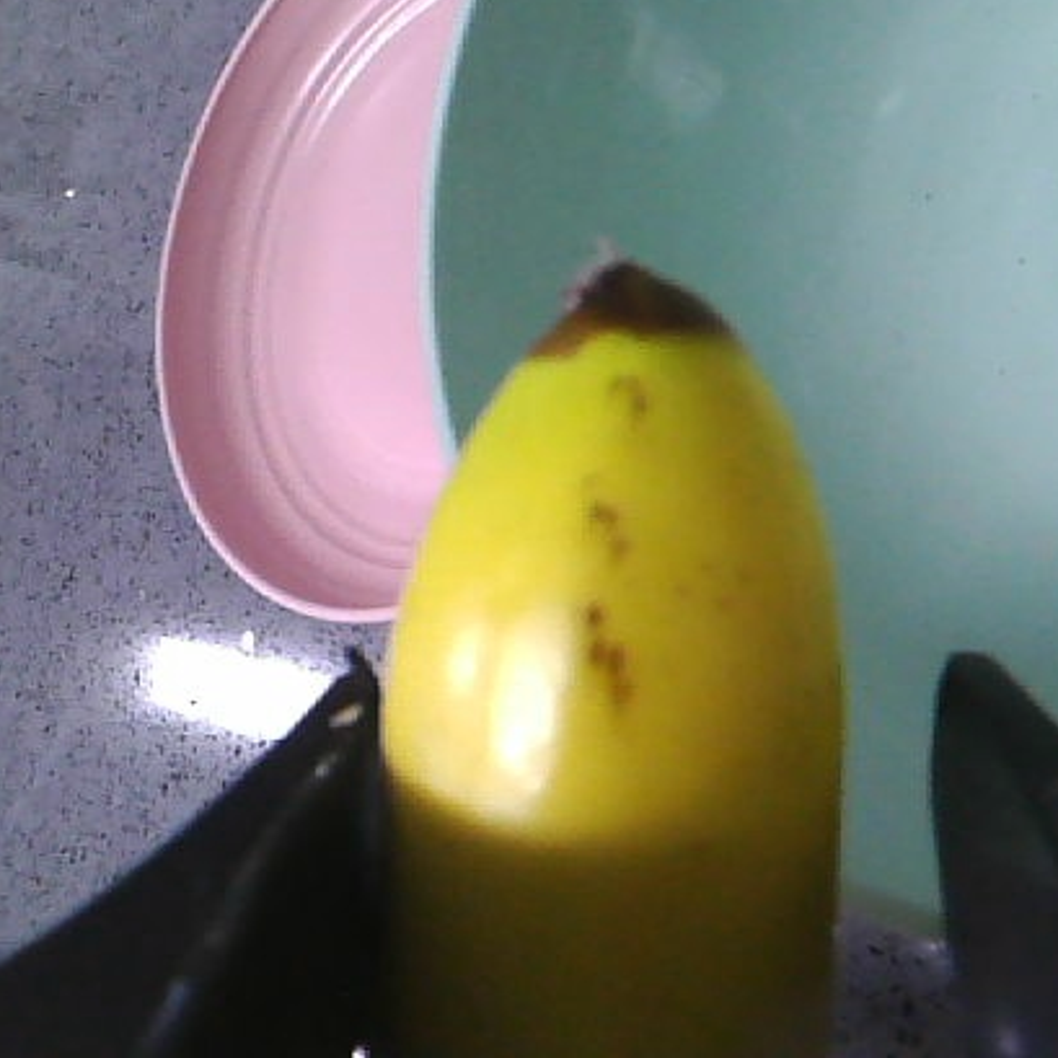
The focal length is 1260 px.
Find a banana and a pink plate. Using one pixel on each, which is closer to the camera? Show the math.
Banana: pixel (614, 710), depth ≈ 9.0 cm
Pink plate: pixel (303, 422), depth ≈ 36.6 cm
Comparison: 9.0 < 36.6
Answer: banana
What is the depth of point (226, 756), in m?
0.367
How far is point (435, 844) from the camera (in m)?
0.094
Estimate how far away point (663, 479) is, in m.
0.096
